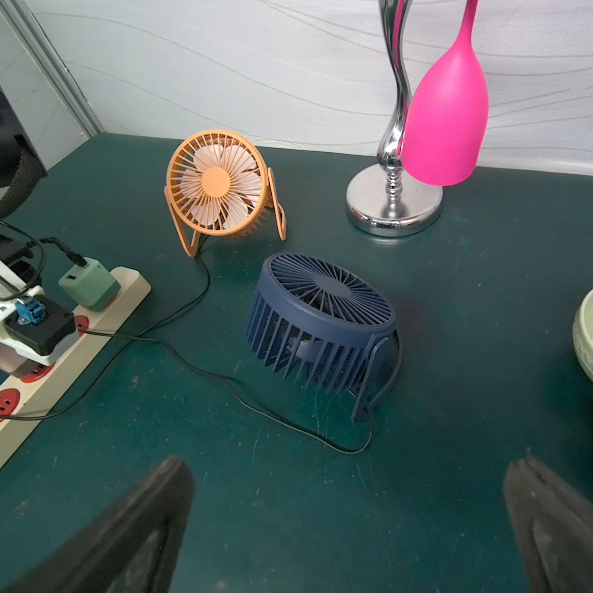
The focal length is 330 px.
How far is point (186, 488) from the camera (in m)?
0.101
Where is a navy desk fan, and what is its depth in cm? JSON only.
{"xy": [323, 324], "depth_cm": 24.8}
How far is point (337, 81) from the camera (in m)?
0.549
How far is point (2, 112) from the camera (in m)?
0.238
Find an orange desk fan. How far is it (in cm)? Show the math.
Position in the image: (221, 184)
Edges: (166, 199), (274, 180)
Apparent size = sqrt((274 - 166)**2 + (199 - 180)**2) = 110 px
True size ~ 13.9 cm
Distance = focal length * true size / apparent size = 330 * 13.9 / 110 = 41.7 cm
